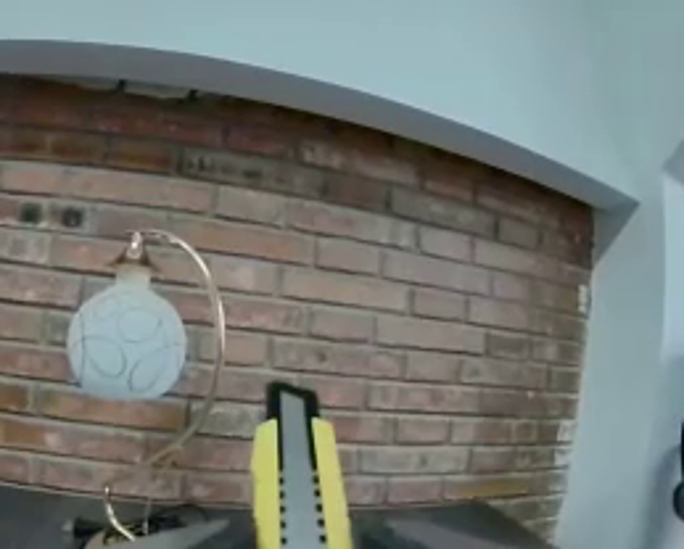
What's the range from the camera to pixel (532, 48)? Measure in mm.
709
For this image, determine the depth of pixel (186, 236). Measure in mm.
601
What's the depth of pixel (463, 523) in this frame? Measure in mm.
601
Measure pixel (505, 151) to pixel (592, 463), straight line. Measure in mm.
682
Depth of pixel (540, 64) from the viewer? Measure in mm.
711
